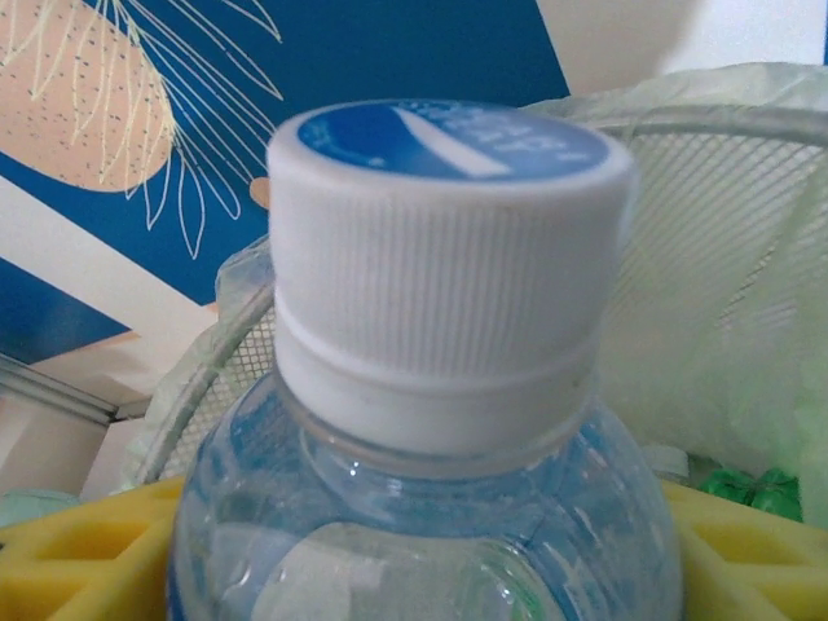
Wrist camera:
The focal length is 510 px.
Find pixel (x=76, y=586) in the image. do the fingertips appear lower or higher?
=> The fingertips are higher in the image.
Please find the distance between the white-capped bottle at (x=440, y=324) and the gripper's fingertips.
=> I'd put it at 50 mm.
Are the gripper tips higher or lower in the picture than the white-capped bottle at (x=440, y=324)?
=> The gripper tips are lower in the picture.
